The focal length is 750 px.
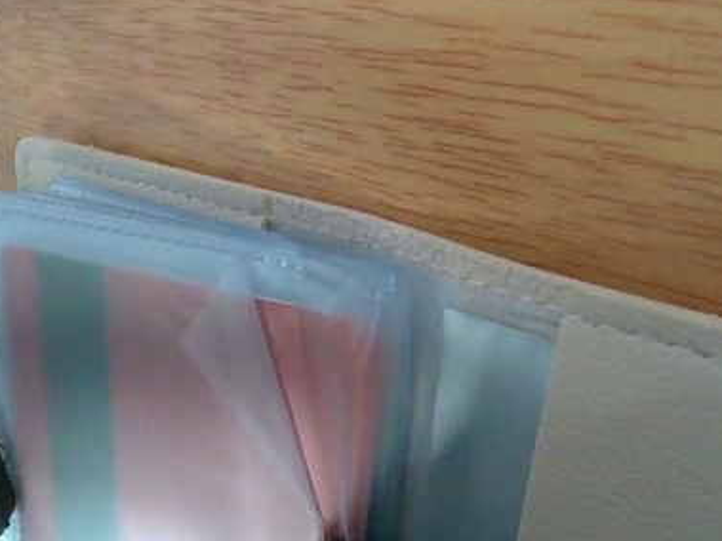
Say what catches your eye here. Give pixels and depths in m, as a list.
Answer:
- dark red card [338, 412]: 0.085 m

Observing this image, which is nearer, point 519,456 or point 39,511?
point 519,456

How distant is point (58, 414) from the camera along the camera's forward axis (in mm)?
102

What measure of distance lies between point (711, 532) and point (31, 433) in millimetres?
88

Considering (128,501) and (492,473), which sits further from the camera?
(128,501)

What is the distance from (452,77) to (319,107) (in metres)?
0.019

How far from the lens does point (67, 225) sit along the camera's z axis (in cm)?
9.3

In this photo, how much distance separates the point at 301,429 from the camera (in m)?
0.087

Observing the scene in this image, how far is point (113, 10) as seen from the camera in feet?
0.370

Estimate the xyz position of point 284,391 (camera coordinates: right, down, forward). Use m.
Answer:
(-0.009, 0.014, 0.087)

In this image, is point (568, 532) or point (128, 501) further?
point (128, 501)

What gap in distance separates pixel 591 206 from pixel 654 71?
13 mm

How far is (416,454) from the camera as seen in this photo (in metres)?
0.084

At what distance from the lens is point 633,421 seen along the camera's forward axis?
0.067 metres

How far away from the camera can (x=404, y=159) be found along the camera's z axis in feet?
0.274

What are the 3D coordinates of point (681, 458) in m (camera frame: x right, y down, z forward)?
(0.028, 0.016, 0.065)

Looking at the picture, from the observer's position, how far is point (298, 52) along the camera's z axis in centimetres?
9.1

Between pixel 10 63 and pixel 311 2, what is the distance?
0.243ft
